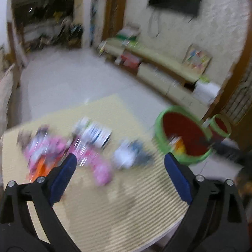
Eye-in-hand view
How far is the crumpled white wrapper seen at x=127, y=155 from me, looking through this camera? approx. 30.0 centimetres
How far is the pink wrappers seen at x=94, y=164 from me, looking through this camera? approx. 27.8 centimetres
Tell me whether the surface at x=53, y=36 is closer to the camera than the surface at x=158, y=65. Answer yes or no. no
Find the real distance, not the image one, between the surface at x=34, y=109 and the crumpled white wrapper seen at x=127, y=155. approx. 122.0 centimetres
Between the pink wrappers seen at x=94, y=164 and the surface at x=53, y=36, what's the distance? approx. 477.3 centimetres
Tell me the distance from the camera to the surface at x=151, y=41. approx. 142.1 centimetres
